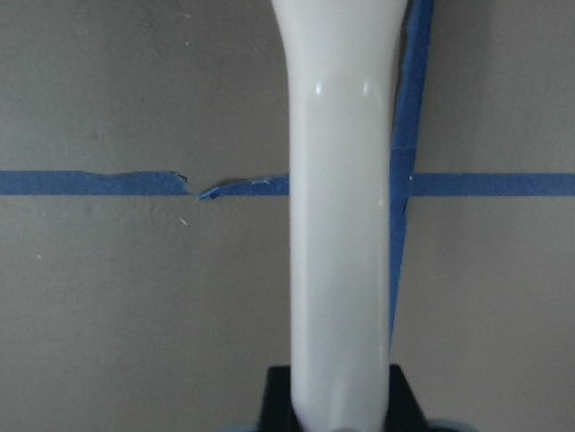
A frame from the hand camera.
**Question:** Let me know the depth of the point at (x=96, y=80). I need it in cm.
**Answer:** 18.7

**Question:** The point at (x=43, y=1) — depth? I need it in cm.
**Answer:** 17.5

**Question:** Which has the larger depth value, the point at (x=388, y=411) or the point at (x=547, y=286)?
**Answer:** point at (x=547, y=286)

